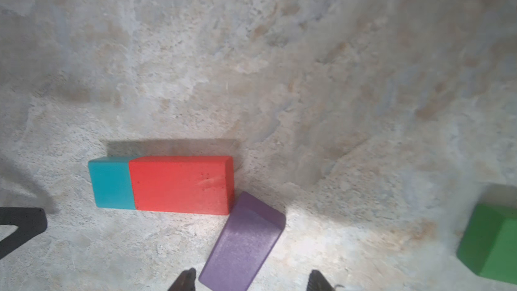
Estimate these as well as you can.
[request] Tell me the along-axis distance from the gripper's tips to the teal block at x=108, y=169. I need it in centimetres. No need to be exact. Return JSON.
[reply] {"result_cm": 5}
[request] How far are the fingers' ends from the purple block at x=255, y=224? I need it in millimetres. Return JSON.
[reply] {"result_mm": 26}
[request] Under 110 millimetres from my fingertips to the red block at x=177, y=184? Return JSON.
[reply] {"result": true}
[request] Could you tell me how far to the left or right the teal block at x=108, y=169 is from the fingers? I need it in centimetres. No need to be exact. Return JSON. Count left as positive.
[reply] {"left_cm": 9}
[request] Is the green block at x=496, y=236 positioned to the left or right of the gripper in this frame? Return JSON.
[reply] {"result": "right"}
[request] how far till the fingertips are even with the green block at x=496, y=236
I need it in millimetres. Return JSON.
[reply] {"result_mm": 7}
